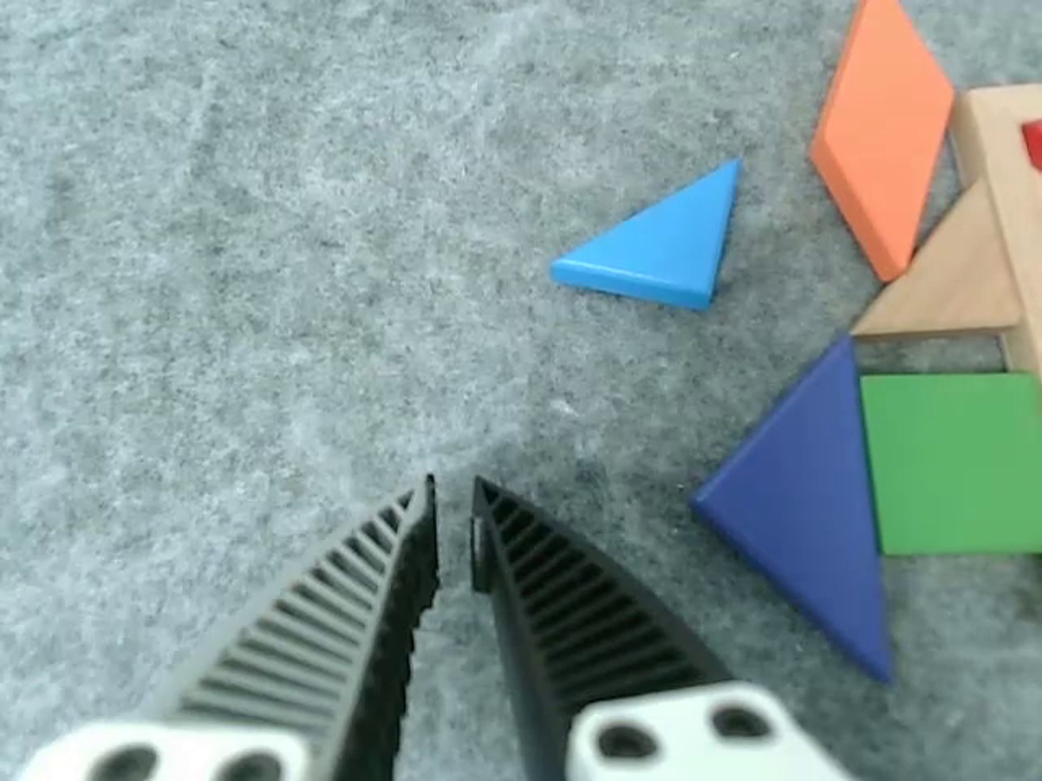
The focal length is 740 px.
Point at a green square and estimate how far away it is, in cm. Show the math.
Pixel: (954, 462)
Opposite edges: (950, 375), (953, 554)
Apparent span = sqrt((953 - 950)^2 + (554 - 375)^2) = 179 px
Actual span: about 3.6 cm
Distance from the camera = focal length * actual span / apparent span = 740 * 3.6 / 179 = 14.9 cm
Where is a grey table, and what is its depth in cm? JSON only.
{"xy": [197, 246], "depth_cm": 17.1}
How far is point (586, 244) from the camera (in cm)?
16.2
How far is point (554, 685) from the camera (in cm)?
8.4
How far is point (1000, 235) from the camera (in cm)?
15.5
